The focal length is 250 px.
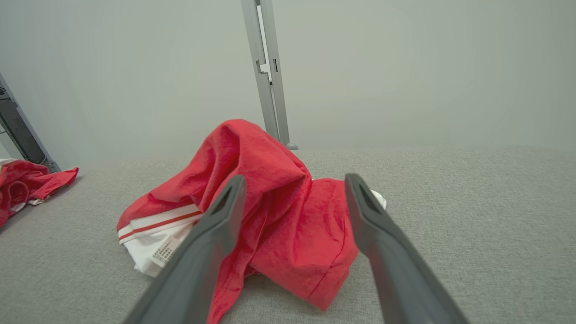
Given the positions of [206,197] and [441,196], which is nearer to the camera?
[206,197]

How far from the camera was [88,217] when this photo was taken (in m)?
0.34

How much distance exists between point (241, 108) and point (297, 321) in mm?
671

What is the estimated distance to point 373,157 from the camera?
1.353 feet

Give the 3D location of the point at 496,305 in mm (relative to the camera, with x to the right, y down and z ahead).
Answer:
(160, 110, 184)

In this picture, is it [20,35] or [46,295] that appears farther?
[20,35]

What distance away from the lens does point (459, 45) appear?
1.960 feet

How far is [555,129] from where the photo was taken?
64.6cm

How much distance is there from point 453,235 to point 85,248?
0.42 meters

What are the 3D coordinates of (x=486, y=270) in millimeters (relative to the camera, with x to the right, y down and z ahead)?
(170, 93, 209)

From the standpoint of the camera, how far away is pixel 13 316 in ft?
0.74

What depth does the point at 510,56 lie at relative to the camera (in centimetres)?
58.7

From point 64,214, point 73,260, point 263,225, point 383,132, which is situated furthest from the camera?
point 383,132

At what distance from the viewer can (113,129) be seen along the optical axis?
89.8 centimetres

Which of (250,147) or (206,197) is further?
(206,197)

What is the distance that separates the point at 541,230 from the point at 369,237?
277mm

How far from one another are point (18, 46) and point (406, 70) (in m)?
1.26

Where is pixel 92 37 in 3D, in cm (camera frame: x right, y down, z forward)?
(-60.9, -39.0, 74.2)

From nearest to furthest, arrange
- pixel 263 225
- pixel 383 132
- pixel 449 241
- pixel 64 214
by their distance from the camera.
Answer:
1. pixel 263 225
2. pixel 449 241
3. pixel 64 214
4. pixel 383 132

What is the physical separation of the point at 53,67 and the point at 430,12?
1.17 m

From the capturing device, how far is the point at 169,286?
2.42 inches

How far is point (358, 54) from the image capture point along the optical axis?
2.119ft

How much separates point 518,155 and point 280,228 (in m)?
0.40
